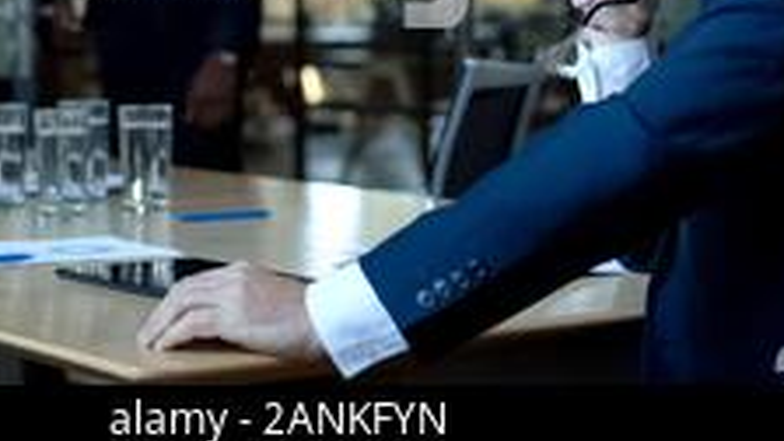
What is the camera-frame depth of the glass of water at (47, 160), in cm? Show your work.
Edges: (46, 107), (47, 213)
Actual size parallel to the image plane ~ 15.0 cm
Size in the image = sqrt((47 - 46)**2 + (213 - 107)**2) = 106 px
Focal length ~ 2000 px
Depth = focal length * actual size / size in the image = 2000 * 15.0 / 106 = 283.0 cm
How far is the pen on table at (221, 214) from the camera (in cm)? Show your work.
Edges: (174, 216), (269, 212)
Actual size parallel to the image plane ~ 13.0 cm
Size in the image = sqrt((269 - 174)**2 + (216 - 212)**2) = 95 px
Depth = focal length * actual size / size in the image = 2000 * 13.0 / 95 = 273.7 cm
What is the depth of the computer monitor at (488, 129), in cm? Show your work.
Edges: (493, 59), (449, 200)
Actual size parallel to the image plane ~ 21.4 cm
Size in the image = sqrt((493 - 449)**2 + (200 - 59)**2) = 148 px
Depth = focal length * actual size / size in the image = 2000 * 21.4 / 148 = 289.2 cm
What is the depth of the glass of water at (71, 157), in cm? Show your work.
Edges: (72, 104), (73, 210)
Actual size parallel to the image plane ~ 14.9 cm
Size in the image = sqrt((73 - 72)**2 + (210 - 104)**2) = 106 px
Depth = focal length * actual size / size in the image = 2000 * 14.9 / 106 = 281.1 cm
